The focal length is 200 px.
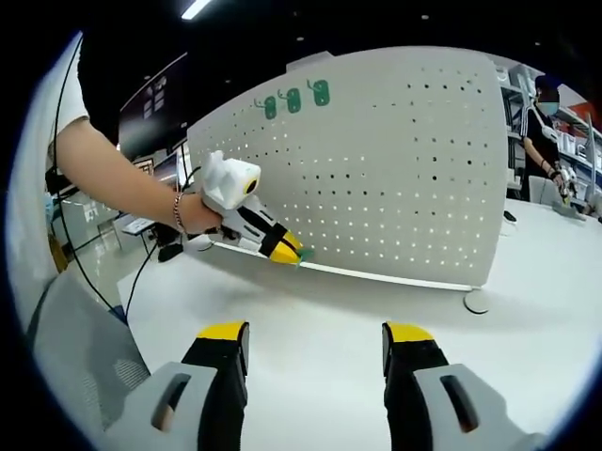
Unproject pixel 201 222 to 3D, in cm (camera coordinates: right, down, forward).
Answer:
(-16.2, -1.3, 26.1)

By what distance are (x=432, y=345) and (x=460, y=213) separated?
236 millimetres

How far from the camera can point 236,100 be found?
1.080 feet

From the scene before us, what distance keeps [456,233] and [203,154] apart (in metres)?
0.583

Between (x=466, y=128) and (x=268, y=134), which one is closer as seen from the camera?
(x=466, y=128)

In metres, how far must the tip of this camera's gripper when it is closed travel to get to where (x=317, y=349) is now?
0.128

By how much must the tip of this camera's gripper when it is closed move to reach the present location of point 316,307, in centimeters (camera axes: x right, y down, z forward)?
(-0.4, 6.3, 16.3)

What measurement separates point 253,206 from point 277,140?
0.127 m

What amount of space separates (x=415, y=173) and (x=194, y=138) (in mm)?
551

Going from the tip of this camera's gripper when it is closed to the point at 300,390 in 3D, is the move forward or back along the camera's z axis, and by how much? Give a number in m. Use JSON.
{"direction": "forward", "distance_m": 0.035}

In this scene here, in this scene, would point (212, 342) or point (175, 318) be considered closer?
point (212, 342)

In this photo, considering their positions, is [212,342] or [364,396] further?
[364,396]

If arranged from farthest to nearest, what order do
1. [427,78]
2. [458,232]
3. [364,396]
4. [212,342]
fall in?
[458,232] → [427,78] → [364,396] → [212,342]

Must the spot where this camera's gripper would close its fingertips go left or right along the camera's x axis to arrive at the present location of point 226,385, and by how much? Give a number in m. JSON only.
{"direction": "left", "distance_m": 0.043}

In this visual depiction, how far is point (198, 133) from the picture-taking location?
1.417 ft

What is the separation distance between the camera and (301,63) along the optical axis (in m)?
2.191

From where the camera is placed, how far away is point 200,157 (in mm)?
458

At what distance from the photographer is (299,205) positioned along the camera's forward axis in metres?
0.355

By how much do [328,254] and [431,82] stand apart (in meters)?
0.334

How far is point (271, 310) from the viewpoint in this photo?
293 mm

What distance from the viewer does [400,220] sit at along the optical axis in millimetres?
275

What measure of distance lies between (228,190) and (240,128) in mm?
203

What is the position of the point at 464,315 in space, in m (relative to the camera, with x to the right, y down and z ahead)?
(0.222, 0.123, 0.208)

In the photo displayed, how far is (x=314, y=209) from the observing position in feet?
1.125

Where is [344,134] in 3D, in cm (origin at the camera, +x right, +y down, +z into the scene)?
(4.8, -14.1, 26.5)

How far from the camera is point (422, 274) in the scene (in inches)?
11.26

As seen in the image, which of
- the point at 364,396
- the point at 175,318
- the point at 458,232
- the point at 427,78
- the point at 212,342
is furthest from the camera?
the point at 175,318
